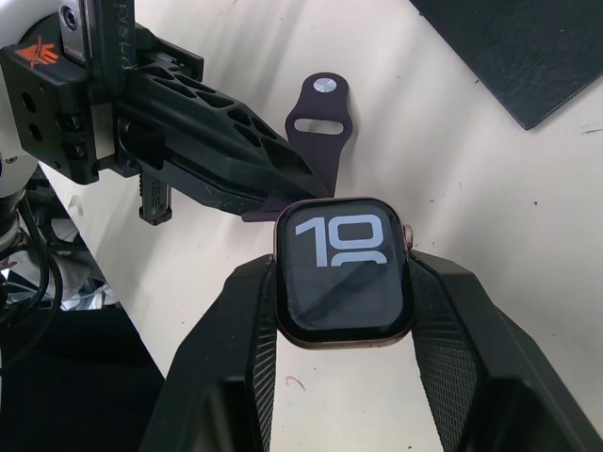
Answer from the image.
In camera coordinates, the point at (410, 210) has a depth of 14.8 cm.
Depth-wise, of the point at (366, 218) and the point at (497, 42), the nearer is the point at (366, 218).
Depth-wise, of the point at (138, 247) and the point at (295, 33), the nearer is the point at (295, 33).
